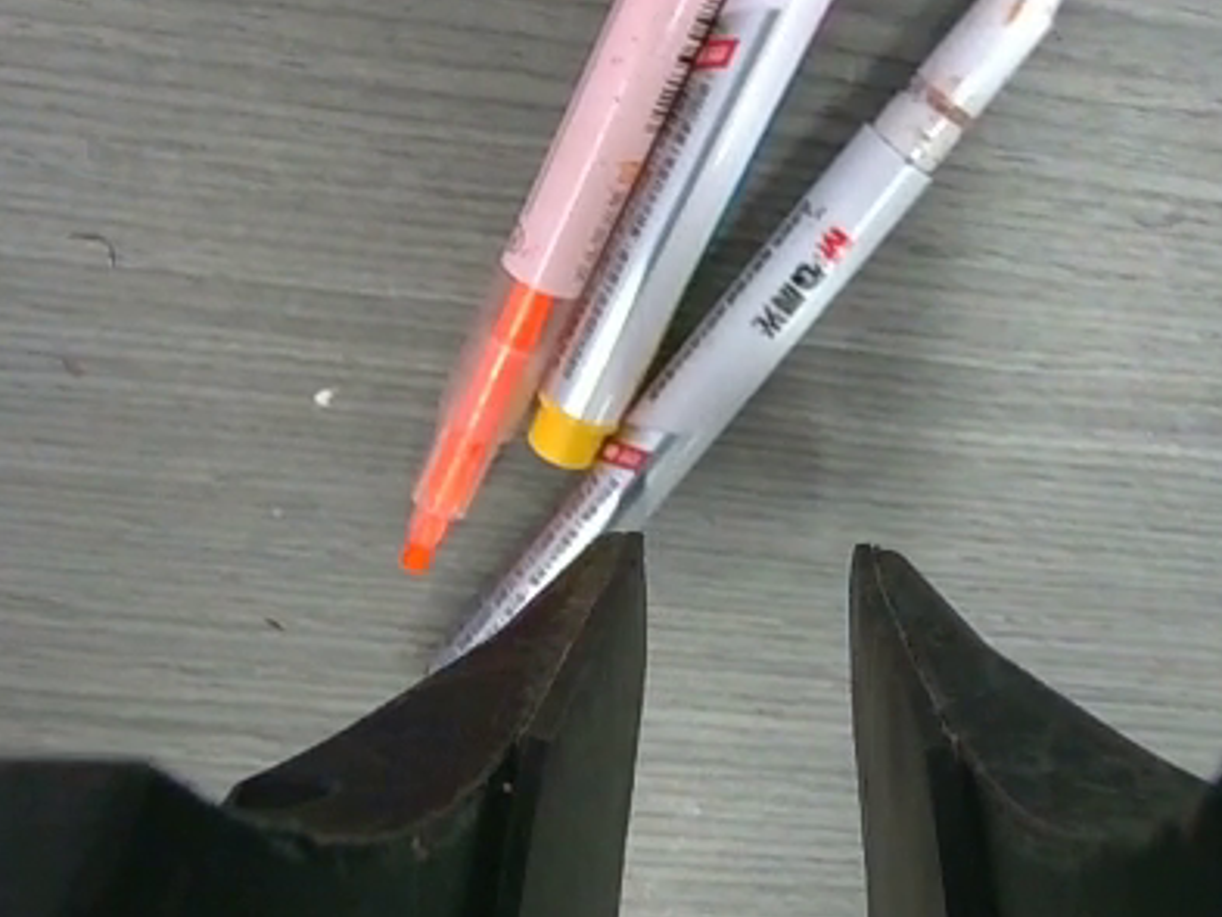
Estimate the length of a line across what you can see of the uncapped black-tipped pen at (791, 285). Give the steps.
True span ≈ 1.0 cm
Edge pixels: (756, 256), (823, 312)
Apparent span = sqrt((823 - 756)^2 + (312 - 256)^2) = 87 px
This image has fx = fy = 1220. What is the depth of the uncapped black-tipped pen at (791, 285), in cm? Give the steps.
Depth = focal length * true span / apparent span = 1220 * 1.0 / 87 = 14.0 cm
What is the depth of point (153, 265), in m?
0.143
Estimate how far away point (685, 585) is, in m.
0.170
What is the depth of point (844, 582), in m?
0.171
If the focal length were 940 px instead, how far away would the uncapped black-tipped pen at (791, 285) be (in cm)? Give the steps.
Depth = focal length * true span / apparent span = 940 * 1.0 / 87 = 10.8 cm
